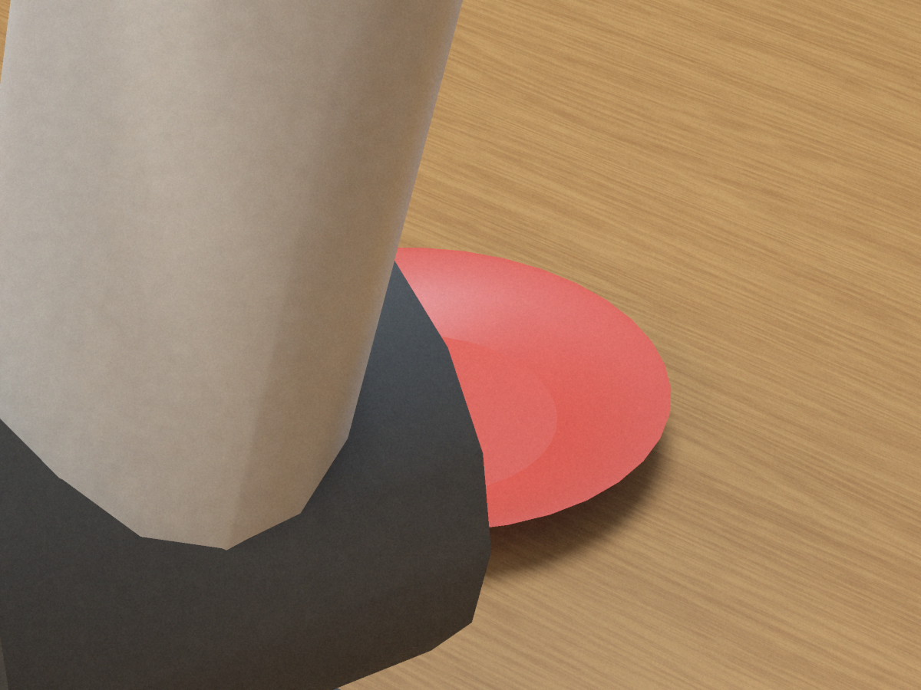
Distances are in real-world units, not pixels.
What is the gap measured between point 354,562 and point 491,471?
24.6 centimetres

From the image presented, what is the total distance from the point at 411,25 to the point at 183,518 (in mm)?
124

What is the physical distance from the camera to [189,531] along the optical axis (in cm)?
60.1

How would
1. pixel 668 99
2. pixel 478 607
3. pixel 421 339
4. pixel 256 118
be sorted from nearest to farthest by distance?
pixel 256 118, pixel 421 339, pixel 478 607, pixel 668 99

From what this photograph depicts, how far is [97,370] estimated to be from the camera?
0.570 metres

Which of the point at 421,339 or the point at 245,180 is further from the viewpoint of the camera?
the point at 421,339

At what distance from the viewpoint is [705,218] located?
0.998m

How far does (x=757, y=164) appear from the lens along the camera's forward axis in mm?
1028

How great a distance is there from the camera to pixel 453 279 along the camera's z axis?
3.076 feet

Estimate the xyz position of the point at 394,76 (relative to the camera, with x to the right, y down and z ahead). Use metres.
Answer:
(-0.011, -0.046, 0.529)

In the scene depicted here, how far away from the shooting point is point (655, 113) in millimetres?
1054

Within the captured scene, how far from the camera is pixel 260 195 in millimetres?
536

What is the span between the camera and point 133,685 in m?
0.605

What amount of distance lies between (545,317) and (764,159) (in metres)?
0.141

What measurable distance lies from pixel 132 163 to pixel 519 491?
334 millimetres

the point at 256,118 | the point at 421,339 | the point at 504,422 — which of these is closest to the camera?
the point at 256,118

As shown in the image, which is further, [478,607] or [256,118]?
[478,607]

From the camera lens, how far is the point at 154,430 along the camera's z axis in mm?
578

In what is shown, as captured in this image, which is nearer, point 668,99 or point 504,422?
point 504,422

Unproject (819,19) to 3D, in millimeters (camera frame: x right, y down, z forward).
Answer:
(128, -117, 1117)

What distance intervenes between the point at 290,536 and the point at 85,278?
0.279 feet

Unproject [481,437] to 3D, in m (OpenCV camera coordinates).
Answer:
(0.006, 0.026, 0.884)
